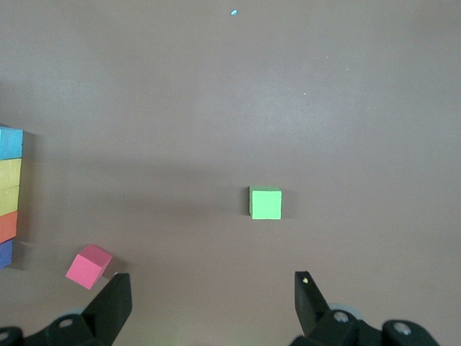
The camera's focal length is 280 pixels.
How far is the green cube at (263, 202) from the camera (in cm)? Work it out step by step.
Physical size ~ 6.4 cm
Endpoints: (249, 202), (281, 202)
Size in the image = 281 - 249 = 32 px
Distance = focal length * physical size / size in the image = 280 * 6.4 / 32 = 56.0 cm
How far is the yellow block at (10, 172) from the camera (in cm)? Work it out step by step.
Physical size ~ 6.1 cm
Endpoints: (10, 159), (10, 187)
Size in the image = 187 - 159 = 28 px
Distance = focal length * physical size / size in the image = 280 * 6.1 / 28 = 61.0 cm
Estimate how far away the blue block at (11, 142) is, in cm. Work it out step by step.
Physical size ~ 6.3 cm
Endpoints: (11, 128), (11, 158)
Size in the image = 158 - 128 = 30 px
Distance = focal length * physical size / size in the image = 280 * 6.3 / 30 = 58.8 cm
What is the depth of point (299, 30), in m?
0.57
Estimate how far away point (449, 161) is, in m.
0.61
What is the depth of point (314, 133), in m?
0.60
